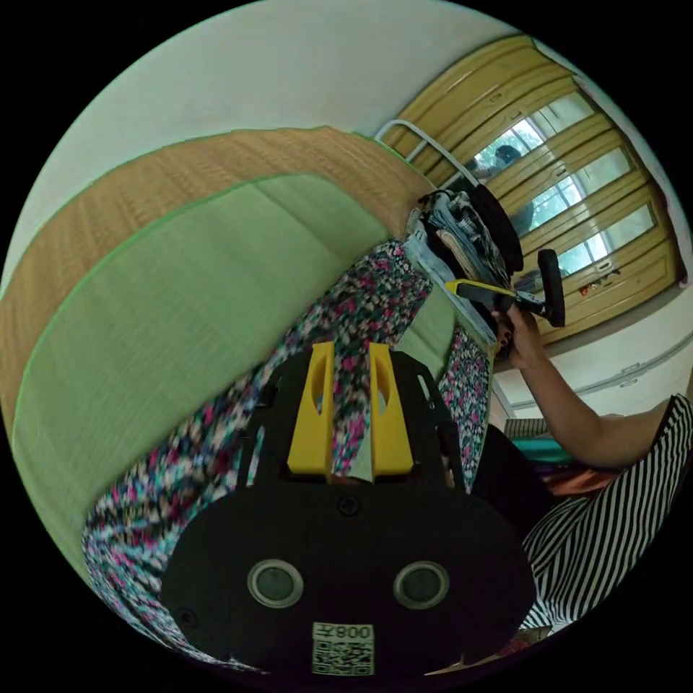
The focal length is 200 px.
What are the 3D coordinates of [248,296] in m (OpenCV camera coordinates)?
(-0.084, -0.047, 0.150)

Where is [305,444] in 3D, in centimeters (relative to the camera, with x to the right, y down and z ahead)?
(-1.7, 3.3, 6.8)

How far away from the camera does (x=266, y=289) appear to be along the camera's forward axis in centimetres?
15.9

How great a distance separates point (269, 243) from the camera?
0.17 meters

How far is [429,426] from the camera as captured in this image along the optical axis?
0.243ft

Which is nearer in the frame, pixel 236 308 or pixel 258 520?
pixel 258 520

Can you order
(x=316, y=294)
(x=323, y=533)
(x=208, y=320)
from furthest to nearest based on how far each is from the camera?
(x=316, y=294)
(x=208, y=320)
(x=323, y=533)

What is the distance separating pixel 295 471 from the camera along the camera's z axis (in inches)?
2.42

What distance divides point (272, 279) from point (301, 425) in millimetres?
138

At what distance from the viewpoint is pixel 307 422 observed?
0.247 feet

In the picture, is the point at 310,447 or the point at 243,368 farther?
the point at 243,368

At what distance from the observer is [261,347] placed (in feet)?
0.48

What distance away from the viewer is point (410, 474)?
0.202 feet

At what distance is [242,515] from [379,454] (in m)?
0.05

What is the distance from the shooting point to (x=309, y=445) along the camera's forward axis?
6.8 centimetres

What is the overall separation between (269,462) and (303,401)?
29mm

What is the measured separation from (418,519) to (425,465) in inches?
0.85
